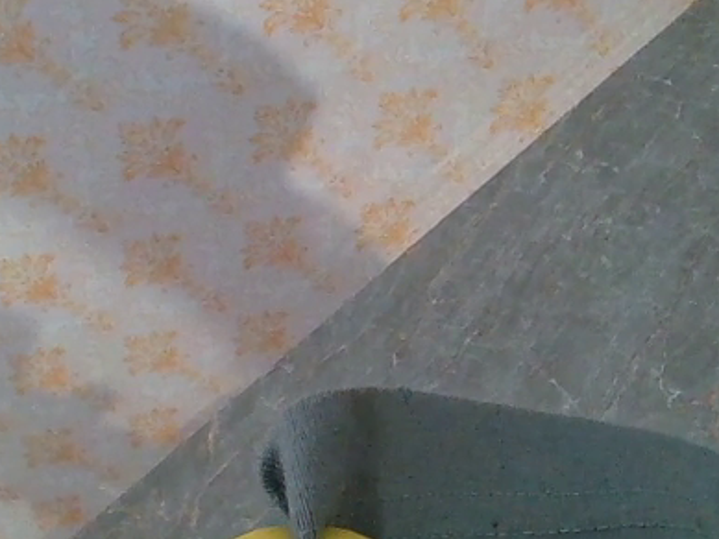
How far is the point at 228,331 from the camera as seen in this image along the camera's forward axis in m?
0.62

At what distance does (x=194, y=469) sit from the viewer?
0.65m

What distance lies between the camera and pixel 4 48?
432 millimetres

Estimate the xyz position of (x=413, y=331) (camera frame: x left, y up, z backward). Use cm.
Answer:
(-4.1, -4.9, -57.0)

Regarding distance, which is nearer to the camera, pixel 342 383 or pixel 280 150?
pixel 280 150

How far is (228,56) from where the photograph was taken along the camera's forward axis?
18.87 inches

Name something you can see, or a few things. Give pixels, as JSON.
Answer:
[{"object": "inside-out t-shirt", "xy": [546, 503]}]

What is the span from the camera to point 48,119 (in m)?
0.47

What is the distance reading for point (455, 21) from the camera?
516mm

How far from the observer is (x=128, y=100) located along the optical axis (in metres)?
0.47

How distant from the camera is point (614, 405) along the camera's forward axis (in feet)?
1.44

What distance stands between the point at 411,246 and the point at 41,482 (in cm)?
40.9

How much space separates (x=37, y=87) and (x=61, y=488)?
398 millimetres

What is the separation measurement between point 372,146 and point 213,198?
0.415ft

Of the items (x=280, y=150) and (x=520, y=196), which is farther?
(x=520, y=196)

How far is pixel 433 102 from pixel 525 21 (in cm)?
8.6

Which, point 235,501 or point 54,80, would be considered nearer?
point 54,80

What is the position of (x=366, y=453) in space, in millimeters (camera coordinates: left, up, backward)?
(-1, -27, -107)
